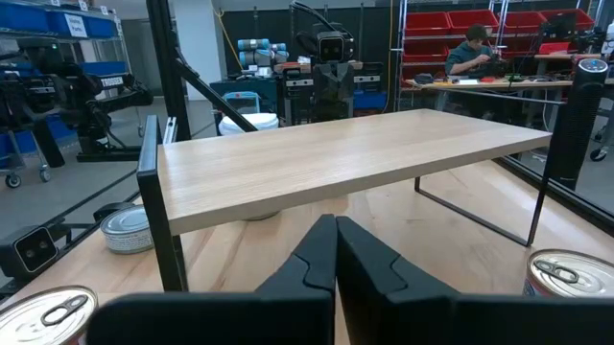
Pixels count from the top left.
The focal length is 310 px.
Prompt: Need the vertical delta between the gripper's pointing axis and the tin at (43, 320) in end-effector coordinates. (in cm) Return JSON. Count down as positive.
Response: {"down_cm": 14.6}

Prompt: Determine the axial distance between the fingertips and the tin at (43, 320). (in cm) Return JSON.
Response: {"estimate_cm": 9.8}

Prompt: Does the tin at (43, 320) appear on the left or right relative to the tool tip? Return JSON.
Response: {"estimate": "left"}

